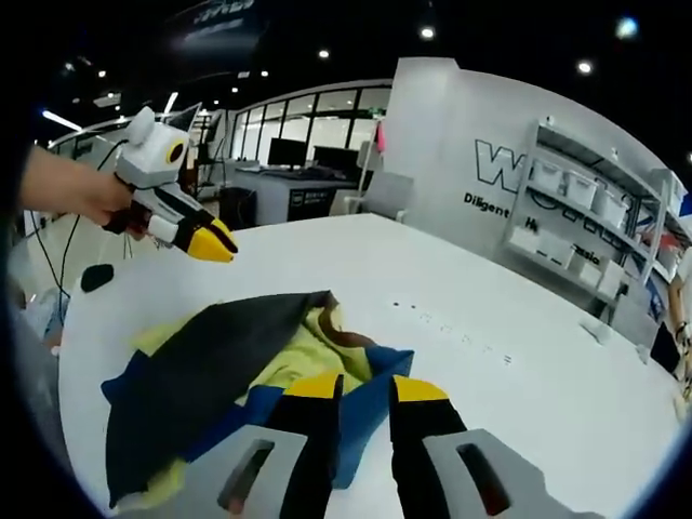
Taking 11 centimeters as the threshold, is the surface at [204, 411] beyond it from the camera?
yes
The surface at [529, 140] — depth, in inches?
approx. 63.1 inches
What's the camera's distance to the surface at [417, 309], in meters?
approx. 0.410 meters
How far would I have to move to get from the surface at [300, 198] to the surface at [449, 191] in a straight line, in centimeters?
approx. 159.5 centimeters
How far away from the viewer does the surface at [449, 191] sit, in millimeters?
approx. 2291 millimeters
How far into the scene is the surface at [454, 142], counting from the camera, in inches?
approx. 82.1 inches
